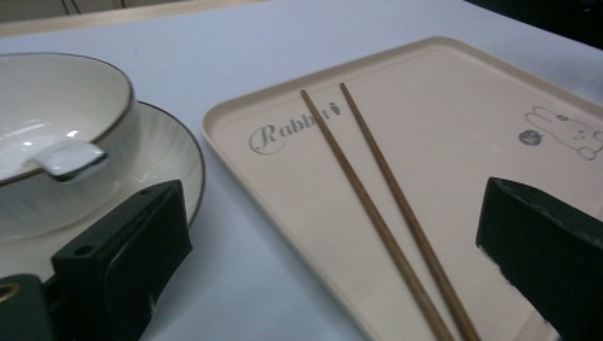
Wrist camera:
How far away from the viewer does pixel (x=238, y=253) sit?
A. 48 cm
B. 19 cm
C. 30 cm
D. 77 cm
B
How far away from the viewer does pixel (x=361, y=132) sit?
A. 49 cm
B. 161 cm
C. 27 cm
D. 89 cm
C
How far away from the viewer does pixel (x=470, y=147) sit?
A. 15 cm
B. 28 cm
B
